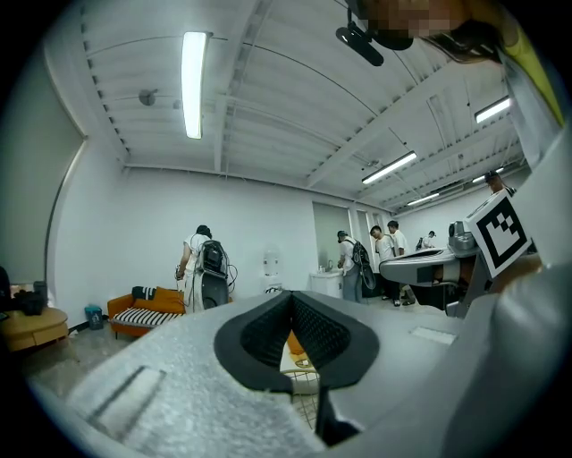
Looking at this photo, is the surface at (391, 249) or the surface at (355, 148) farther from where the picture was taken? the surface at (391, 249)
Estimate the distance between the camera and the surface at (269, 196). 287 cm
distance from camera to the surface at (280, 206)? 292 cm
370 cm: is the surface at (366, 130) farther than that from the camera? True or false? false
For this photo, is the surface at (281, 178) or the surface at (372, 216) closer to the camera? the surface at (281, 178)
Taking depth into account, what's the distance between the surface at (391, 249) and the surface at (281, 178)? 286 cm
